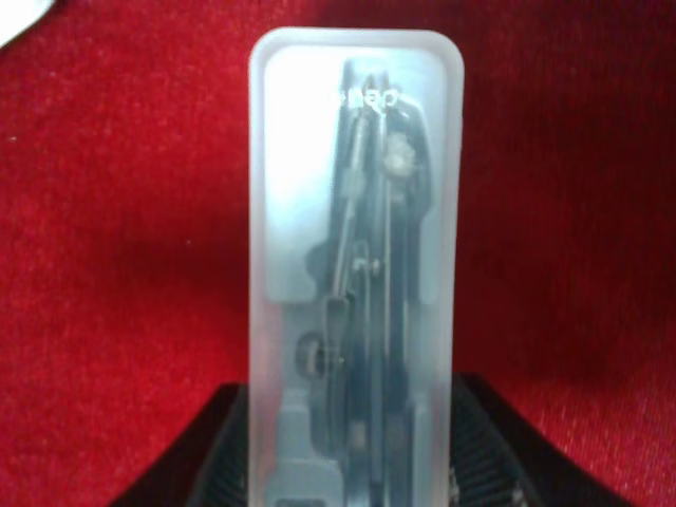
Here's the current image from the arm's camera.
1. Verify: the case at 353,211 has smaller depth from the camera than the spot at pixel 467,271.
Yes.
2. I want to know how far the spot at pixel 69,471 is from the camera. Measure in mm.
The depth is 136 millimetres.
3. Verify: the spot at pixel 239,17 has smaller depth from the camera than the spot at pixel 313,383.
No.
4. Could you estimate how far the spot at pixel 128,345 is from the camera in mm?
It's 134 millimetres away.
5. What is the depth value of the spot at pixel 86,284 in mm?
I'd say 134 millimetres.
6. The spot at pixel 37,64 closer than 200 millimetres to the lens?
Yes.
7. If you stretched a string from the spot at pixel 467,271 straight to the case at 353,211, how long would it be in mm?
The distance is about 33 millimetres.
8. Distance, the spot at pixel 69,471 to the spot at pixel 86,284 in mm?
Best guess: 40 millimetres.
